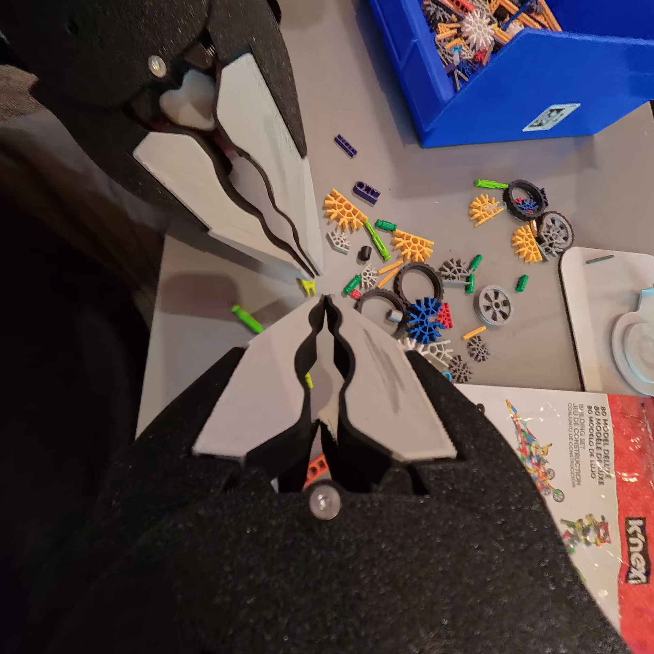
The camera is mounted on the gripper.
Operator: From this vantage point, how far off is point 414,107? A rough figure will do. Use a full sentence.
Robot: The depth of point 414,107 is 10 inches.
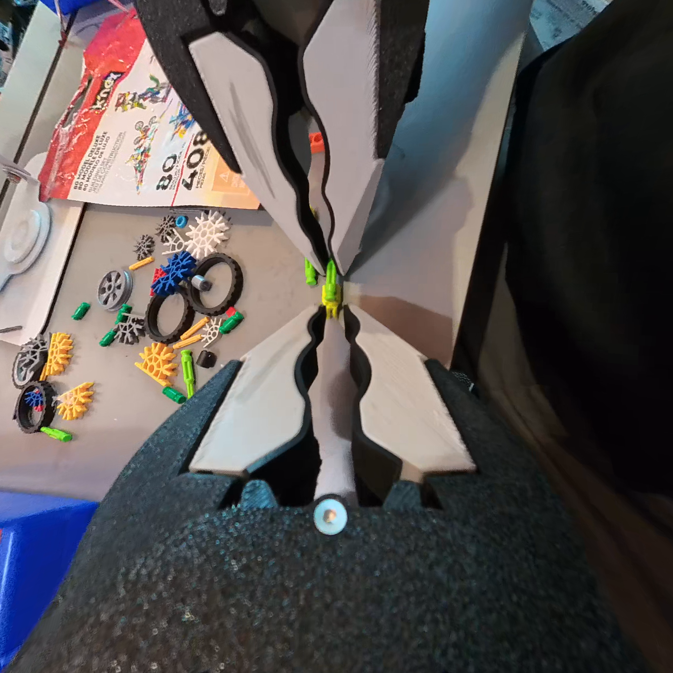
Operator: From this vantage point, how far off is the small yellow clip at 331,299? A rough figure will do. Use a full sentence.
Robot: The depth of the small yellow clip at 331,299 is 6 inches.
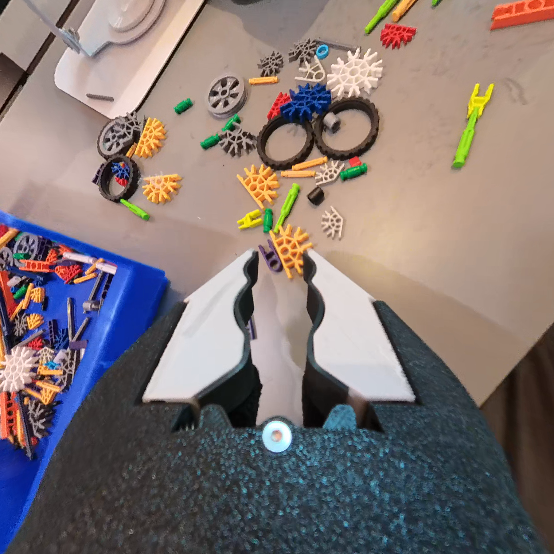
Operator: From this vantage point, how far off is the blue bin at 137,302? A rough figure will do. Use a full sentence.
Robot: The depth of the blue bin at 137,302 is 6 inches.
